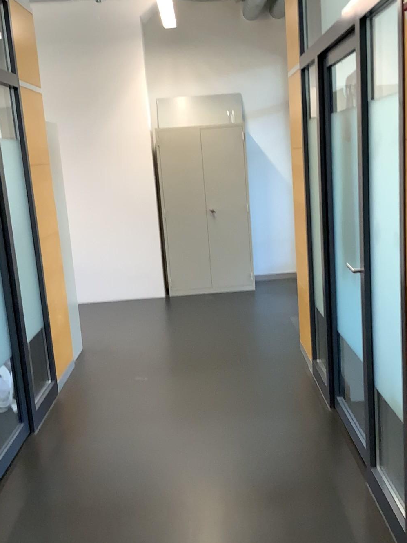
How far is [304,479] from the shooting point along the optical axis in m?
3.09

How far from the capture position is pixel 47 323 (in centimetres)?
450

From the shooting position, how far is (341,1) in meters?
4.38

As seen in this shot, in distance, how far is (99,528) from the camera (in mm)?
2827

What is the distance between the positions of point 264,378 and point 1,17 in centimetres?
293

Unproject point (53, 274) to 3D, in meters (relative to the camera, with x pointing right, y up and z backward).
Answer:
(-1.06, -0.02, -4.67)

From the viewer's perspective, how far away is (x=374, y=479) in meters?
2.93

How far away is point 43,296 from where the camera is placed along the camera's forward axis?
14.3ft

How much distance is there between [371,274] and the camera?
283 centimetres

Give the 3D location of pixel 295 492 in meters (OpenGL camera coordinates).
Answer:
(0.42, -1.02, -2.99)

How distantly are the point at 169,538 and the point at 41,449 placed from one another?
1231 mm

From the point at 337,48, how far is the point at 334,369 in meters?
1.85

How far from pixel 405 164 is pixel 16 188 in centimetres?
243

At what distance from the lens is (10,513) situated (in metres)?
3.02

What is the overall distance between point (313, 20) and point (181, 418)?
2859 millimetres

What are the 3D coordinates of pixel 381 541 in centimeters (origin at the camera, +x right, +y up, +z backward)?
(71, -108, -257)

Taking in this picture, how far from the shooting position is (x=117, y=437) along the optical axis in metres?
3.74
